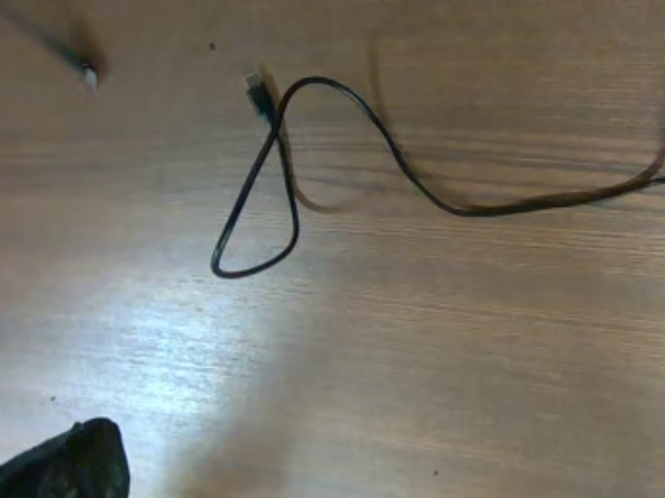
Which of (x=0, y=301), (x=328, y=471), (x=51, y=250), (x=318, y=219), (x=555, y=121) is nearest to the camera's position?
(x=555, y=121)

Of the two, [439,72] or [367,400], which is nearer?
[439,72]

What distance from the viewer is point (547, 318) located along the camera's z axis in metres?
0.338

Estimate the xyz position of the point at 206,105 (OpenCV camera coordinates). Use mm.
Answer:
(-73, -85, 386)

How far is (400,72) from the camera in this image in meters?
0.326

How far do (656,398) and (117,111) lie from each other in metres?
0.366

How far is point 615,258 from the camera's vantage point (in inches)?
12.17

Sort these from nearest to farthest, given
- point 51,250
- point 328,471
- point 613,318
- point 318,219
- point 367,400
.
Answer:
point 613,318
point 318,219
point 367,400
point 328,471
point 51,250

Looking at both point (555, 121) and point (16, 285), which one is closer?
point (555, 121)

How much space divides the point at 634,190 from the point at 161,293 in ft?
1.042

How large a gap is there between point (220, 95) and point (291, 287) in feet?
0.407

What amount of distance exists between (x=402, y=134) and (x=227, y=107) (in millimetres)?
109

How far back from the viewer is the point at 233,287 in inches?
16.87

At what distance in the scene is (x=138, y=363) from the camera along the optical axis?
1.622 ft

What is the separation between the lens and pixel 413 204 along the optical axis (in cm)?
34.9

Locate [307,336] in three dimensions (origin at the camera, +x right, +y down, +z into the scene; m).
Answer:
(-0.014, 0.056, 0.417)

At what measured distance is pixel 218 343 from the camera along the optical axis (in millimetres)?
453

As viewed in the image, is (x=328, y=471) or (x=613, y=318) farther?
(x=328, y=471)

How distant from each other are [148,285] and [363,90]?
0.218 metres

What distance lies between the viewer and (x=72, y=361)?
525 millimetres

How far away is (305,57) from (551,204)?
15.5 cm

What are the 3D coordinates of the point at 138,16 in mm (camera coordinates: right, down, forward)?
(-111, -136, 385)

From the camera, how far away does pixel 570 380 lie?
0.346 meters
